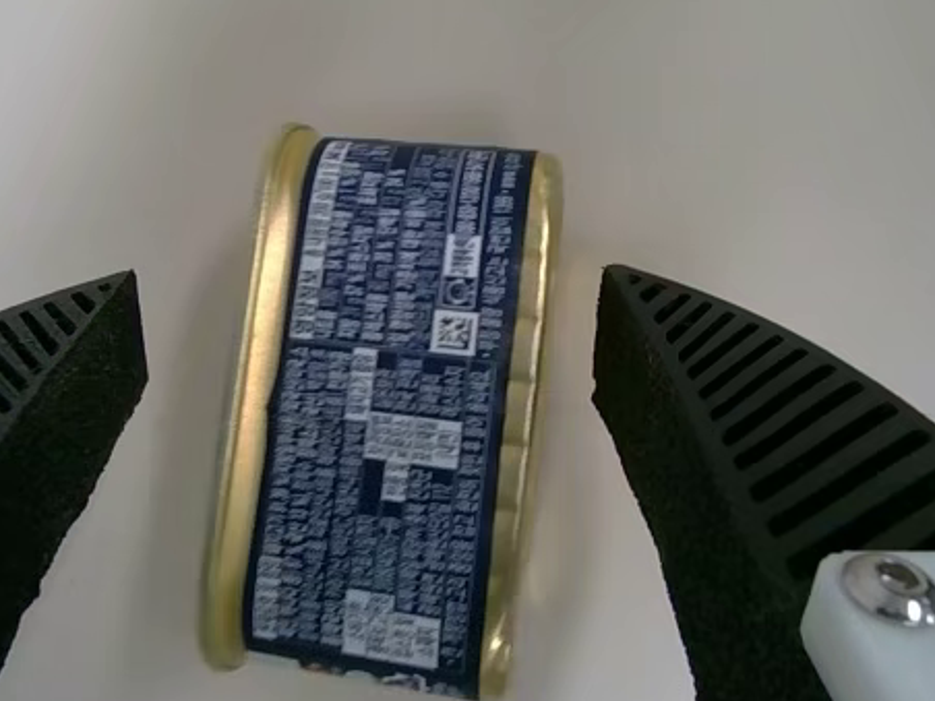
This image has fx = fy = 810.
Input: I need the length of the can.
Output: 93 mm
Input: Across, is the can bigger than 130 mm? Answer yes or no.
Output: no
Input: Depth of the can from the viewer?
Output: 137 mm
